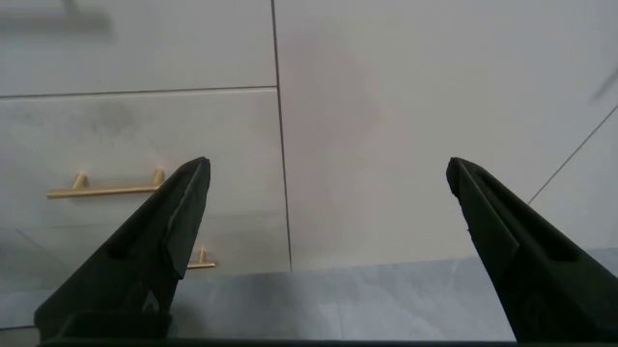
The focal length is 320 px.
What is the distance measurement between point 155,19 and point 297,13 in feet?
0.420

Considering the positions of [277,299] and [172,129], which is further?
[277,299]

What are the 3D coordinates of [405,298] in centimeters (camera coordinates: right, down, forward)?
(22.9, 29.1, 72.5)

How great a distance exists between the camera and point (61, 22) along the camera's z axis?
27.0 centimetres

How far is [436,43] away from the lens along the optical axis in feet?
1.100

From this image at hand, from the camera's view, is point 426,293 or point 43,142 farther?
point 426,293

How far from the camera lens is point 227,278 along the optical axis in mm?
761

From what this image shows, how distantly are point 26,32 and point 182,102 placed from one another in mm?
139

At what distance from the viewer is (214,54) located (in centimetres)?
31.3

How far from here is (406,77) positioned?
367mm

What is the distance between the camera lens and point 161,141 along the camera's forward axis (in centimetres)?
39.1

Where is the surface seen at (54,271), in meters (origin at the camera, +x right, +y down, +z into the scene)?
(-0.508, 0.199, 0.630)

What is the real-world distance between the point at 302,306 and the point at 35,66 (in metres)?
0.635

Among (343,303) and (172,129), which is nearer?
(172,129)

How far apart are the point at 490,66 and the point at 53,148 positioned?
52.7cm

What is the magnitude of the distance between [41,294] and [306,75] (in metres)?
0.804

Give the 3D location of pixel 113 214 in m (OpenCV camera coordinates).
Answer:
(-0.306, 0.066, 0.498)

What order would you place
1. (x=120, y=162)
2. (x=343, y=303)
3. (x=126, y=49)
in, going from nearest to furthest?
(x=126, y=49), (x=120, y=162), (x=343, y=303)

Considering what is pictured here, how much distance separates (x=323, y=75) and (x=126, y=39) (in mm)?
195

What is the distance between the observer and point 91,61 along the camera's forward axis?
300 millimetres

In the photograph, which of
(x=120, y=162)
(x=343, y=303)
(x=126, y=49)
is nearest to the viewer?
(x=126, y=49)

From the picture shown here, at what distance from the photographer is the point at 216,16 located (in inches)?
11.19

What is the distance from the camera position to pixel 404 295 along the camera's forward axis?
2.393 feet
